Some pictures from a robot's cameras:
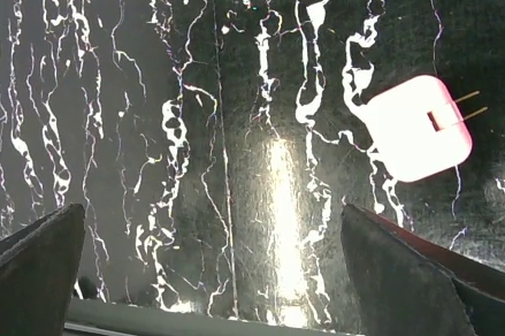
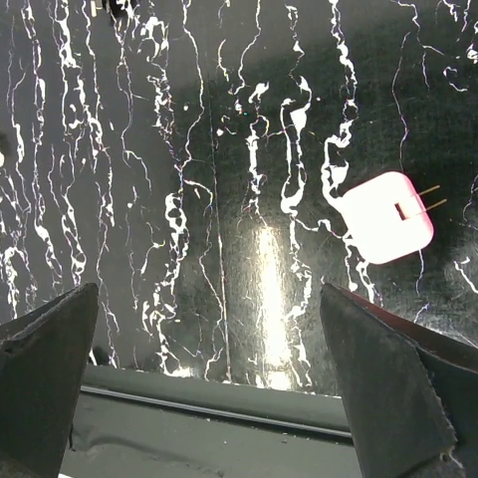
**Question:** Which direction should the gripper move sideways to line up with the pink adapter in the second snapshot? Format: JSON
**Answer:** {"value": "right"}

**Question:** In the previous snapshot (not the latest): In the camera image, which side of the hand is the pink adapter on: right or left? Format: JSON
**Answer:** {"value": "right"}

